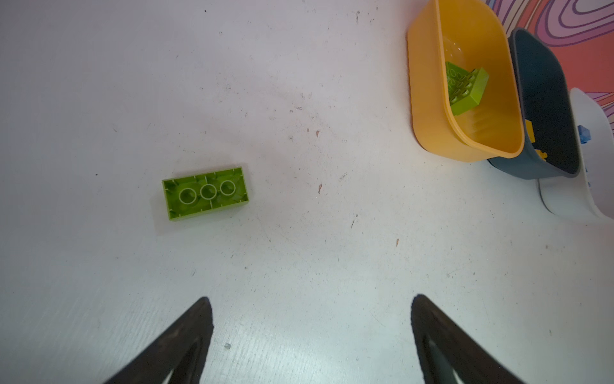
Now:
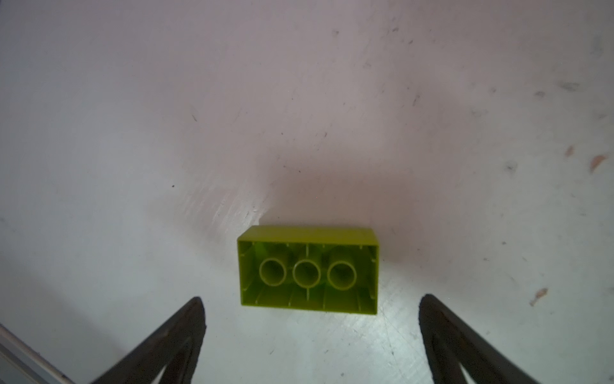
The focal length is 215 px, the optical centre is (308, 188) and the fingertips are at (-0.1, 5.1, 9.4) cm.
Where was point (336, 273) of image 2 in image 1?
[224, 188]
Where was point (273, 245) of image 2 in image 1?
[186, 181]
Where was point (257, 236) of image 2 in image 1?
[175, 177]
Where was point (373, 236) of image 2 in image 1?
[239, 169]
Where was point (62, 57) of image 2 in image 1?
out of view
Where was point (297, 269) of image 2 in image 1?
[202, 190]
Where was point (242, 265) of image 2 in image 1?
[167, 196]
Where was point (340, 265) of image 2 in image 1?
[225, 183]
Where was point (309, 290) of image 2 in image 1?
[211, 201]
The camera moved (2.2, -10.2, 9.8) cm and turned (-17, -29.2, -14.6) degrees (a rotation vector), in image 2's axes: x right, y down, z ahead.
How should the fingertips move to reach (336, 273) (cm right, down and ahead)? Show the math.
In image 1: (224, 188)
Lens distortion: small
Without the rotation = (224, 188) rotated by (17, 29.2, 14.6) degrees = (347, 116)
Shift in y = 116 - 273 = -157 px
Pixels from centre = 116 - 188 = -72 px
Depth = (focal length * move down - pixels from centre * move ahead) / shift = (215 * (-10.2) - (-72) * 9.8) / (-157) = (-2193 - (-705.6)) / (-157) = -1487.4 / (-157) = 9.5 cm
Right of the camera: about 1.2 cm
Down from the camera: about 3.5 cm
Offset = (right, down, depth) - fingertips = (1.2, 3.5, 9.5) - (-0.1, 5.1, 9.4) = (1.3, -1.6, 0.1) cm
Between the fingers? maybe
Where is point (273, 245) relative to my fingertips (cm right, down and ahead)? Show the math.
In image 1: (186, 181)
Lens distortion: small
Without the rotation = (186, 181) rotated by (17, 29.2, 14.6) degrees = (316, 104)
Shift in y = 104 - 245 = -141 px
Pixels from centre = 104 - 188 = -84 px
Depth = (focal length * move down - pixels from centre * move ahead) / shift = (215 * (-10.2) - (-84) * 9.8) / (-141) = (-2193 - (-823.2)) / (-141) = -1369.8 / (-141) = 9.7 cm
Right of the camera: about -1.6 cm
Down from the camera: about 2.4 cm
Offset = (right, down, depth) - fingertips = (-1.6, 2.4, 9.7) - (-0.1, 5.1, 9.4) = (-1.5, -2.7, 0.3) cm
Between the fingers? no
